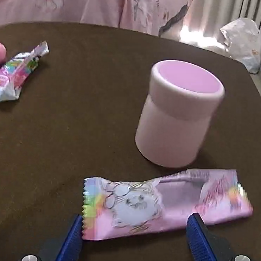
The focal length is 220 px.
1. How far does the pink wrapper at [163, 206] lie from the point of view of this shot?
0.118 meters
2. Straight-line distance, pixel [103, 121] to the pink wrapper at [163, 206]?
0.098 meters
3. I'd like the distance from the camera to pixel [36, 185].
0.134 meters
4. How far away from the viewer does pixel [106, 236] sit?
0.106 meters
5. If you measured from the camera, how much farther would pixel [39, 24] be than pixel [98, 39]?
0.063 meters
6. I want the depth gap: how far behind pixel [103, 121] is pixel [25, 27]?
0.208 meters
